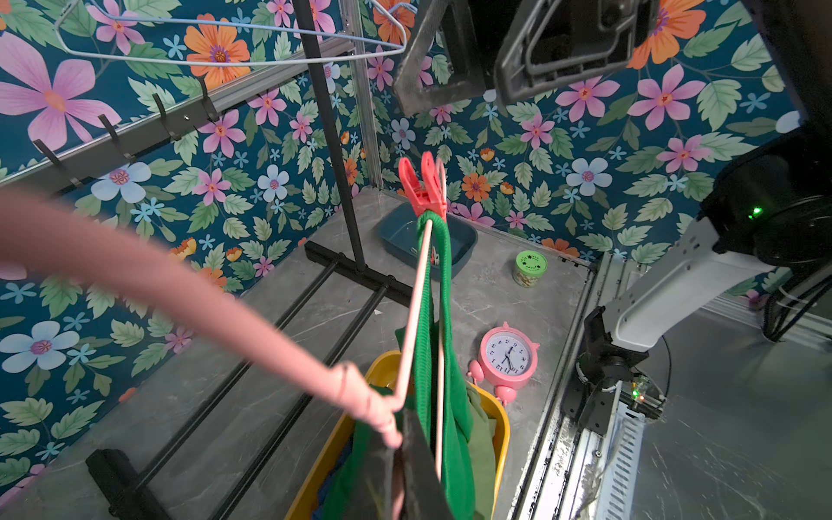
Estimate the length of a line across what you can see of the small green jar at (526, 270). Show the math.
Real size ≈ 8.3 cm
Edge pixels: (520, 285), (536, 252)
Apparent size = √((536 − 520)² + (285 − 252)²) = 37 px
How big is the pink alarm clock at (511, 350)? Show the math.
Real size ≈ 11.5 cm
Edge pixels: (490, 382), (523, 333)
Apparent size = √((523 − 490)² + (382 − 333)²) = 59 px
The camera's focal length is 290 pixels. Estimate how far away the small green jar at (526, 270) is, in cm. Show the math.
Depth = focal length × real size ÷ apparent size = 290 × 8.3 ÷ 37 = 65.1 cm
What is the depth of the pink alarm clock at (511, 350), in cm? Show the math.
Depth = focal length × real size ÷ apparent size = 290 × 11.5 ÷ 59 = 56.5 cm
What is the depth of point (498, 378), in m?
0.538
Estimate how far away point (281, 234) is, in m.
0.807
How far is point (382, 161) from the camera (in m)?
0.999
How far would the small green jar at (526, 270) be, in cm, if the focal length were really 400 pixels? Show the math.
Depth = focal length × real size ÷ apparent size = 400 × 8.3 ÷ 37 = 89.7 cm
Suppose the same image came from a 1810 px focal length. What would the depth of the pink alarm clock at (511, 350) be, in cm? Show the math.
Depth = focal length × real size ÷ apparent size = 1810 × 11.5 ÷ 59 = 352.8 cm
